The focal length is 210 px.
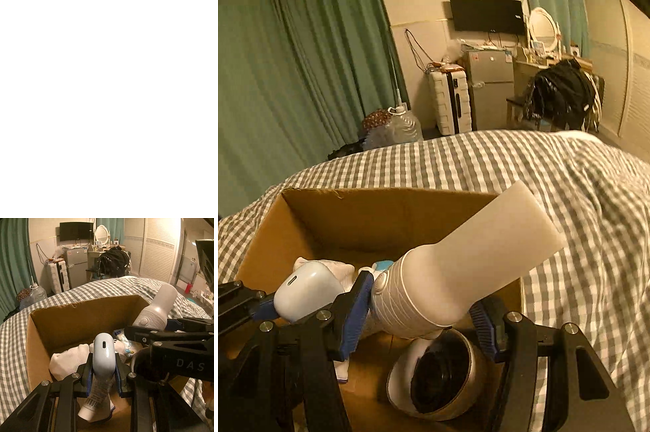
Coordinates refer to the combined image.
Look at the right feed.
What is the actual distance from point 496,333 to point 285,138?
62.52 inches

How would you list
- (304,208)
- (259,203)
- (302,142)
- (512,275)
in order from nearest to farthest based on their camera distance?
(512,275) < (304,208) < (259,203) < (302,142)

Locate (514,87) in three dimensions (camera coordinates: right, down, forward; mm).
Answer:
(766, -1188, 1519)

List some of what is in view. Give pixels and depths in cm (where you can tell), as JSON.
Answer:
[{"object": "bed stand green curtains", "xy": [286, 83], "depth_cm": 107.6}, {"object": "water jug", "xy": [403, 128]}, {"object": "white squeeze tube", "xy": [472, 262], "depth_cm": 7.2}, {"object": "dark bowl", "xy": [438, 375]}, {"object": "checked bedspread", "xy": [602, 232]}]

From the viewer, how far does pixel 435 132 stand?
1.889 m

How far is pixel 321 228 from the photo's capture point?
0.202 meters

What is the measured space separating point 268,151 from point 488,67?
1.717 m

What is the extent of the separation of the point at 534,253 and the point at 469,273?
2.5cm

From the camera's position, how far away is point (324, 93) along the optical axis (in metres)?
1.556

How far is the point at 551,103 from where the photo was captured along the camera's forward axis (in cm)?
89.0

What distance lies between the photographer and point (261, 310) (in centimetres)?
8.5

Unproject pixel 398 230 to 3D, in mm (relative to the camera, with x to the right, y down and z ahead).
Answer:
(-34, 14, 197)

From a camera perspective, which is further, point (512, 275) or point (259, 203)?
point (259, 203)

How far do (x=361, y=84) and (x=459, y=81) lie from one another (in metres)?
1.009

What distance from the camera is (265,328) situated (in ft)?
0.171

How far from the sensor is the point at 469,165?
0.310 metres

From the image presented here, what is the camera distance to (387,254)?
0.764 ft
